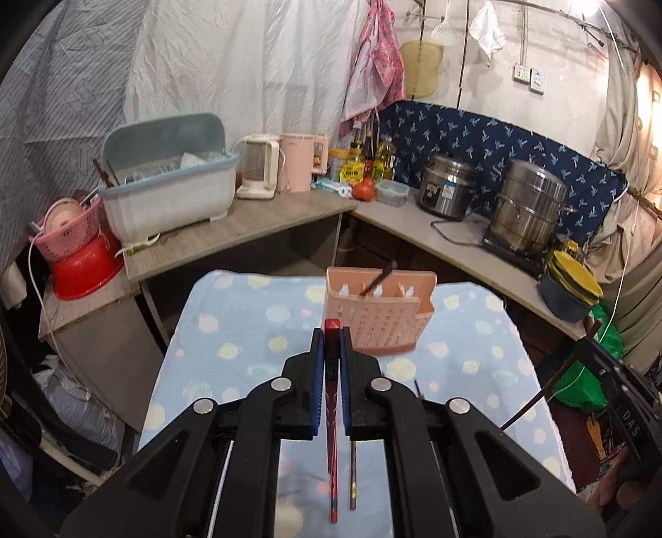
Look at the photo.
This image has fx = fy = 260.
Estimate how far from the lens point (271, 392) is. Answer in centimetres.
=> 6.9 cm
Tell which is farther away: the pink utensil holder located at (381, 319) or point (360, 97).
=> Point (360, 97)
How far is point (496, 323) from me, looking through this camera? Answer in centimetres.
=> 51.4 cm
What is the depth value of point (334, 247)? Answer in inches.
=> 42.5 in
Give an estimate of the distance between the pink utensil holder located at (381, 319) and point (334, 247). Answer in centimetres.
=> 71.6 cm
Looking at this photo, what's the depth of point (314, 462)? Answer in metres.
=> 0.275 m
